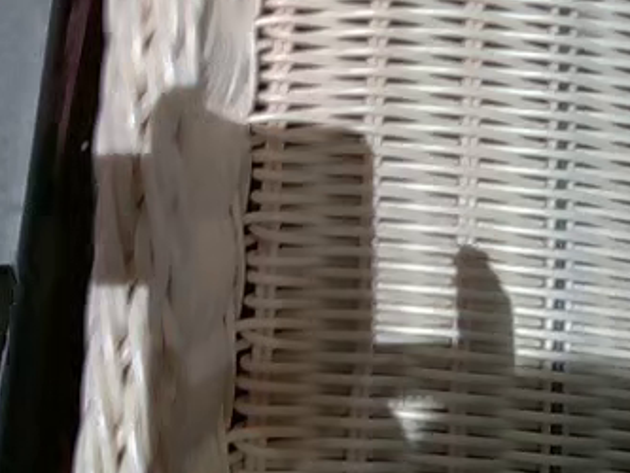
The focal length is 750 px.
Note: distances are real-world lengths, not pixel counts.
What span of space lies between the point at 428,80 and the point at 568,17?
4.2cm

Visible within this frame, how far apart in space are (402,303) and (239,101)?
6.2cm

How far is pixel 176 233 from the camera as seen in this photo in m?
0.122

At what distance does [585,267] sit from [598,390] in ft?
0.100

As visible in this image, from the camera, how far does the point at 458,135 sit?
188 mm

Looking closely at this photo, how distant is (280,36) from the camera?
180 millimetres

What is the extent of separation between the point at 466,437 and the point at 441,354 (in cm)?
2.1

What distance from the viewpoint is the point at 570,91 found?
0.194 meters

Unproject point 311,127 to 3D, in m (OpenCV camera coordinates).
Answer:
(-0.001, -0.026, 0.181)

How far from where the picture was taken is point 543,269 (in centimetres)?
19.0

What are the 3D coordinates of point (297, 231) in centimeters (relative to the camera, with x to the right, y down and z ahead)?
(-0.4, -0.1, 17.9)

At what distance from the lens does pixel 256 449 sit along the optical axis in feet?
0.573

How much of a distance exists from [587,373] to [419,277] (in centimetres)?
4.8

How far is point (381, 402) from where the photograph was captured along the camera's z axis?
0.592 ft

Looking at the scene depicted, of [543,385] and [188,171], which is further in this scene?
[543,385]

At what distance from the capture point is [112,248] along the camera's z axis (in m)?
0.114

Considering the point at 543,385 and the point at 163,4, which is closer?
the point at 163,4

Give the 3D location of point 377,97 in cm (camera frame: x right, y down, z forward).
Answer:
(1.5, -3.4, 18.4)

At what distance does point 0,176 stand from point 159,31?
0.423m

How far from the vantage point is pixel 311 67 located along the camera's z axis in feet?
0.596
